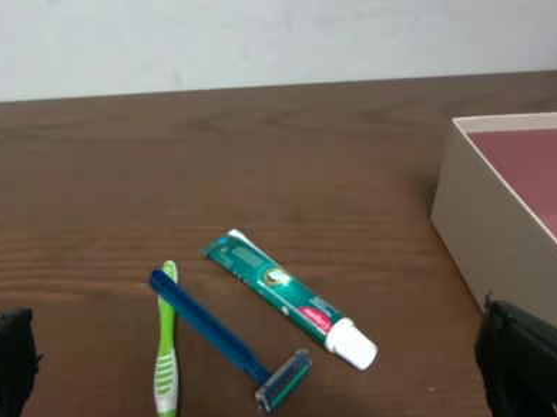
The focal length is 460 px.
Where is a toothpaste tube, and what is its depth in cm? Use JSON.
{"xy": [235, 254], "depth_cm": 32.9}
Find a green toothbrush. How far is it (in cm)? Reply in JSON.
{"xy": [165, 365], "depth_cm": 25.4}
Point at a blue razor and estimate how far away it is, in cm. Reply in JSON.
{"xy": [277, 383], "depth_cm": 24.7}
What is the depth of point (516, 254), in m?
0.245
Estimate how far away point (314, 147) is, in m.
0.479
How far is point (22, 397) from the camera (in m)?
0.090
